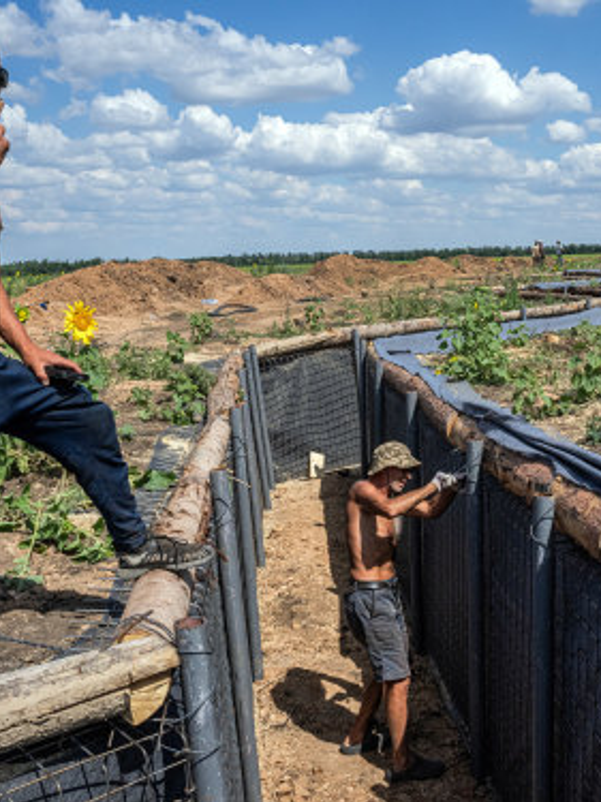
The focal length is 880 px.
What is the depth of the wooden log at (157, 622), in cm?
215.2
